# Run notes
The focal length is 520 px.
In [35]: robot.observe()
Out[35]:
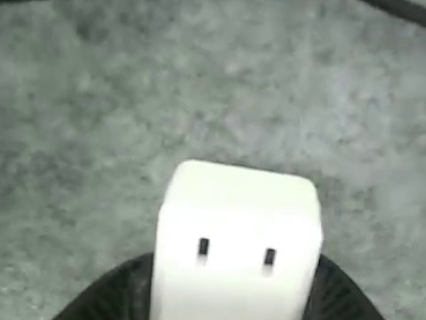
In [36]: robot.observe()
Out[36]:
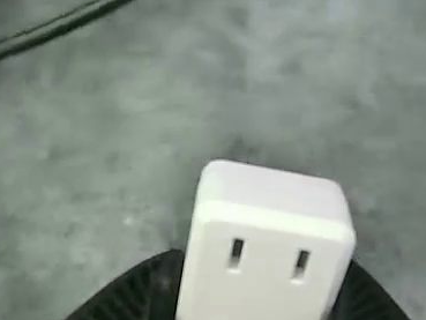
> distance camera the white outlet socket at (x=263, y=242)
4.0 inches
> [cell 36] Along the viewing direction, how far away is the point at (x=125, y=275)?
4.5 inches
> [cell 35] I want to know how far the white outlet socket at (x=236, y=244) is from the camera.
4.1 inches
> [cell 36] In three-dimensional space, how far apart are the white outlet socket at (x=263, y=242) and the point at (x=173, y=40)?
2.1 inches
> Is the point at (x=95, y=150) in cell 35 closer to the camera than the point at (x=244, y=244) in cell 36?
No
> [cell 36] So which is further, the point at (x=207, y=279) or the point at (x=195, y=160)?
The point at (x=195, y=160)
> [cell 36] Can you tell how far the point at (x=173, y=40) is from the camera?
4.9 inches
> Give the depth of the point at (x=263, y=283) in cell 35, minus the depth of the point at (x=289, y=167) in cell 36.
-1.0 inches
